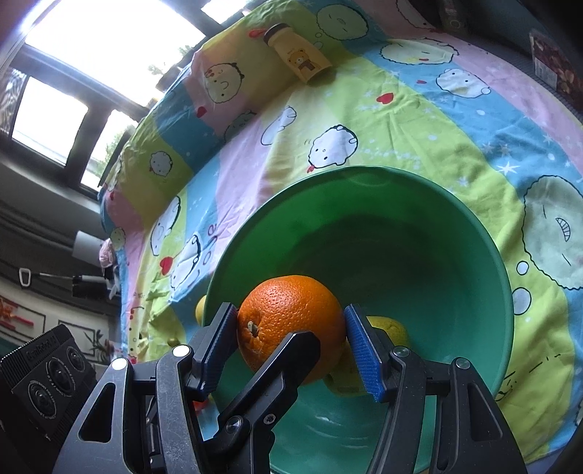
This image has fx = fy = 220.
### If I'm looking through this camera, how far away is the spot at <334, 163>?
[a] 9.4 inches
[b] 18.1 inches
a

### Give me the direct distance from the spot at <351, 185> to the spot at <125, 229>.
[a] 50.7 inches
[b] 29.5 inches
b

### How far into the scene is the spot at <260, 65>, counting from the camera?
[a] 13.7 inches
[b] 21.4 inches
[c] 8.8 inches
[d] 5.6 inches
a

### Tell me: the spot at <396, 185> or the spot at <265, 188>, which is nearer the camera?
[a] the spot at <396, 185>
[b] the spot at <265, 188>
a

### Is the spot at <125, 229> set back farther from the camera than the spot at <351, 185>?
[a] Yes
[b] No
a

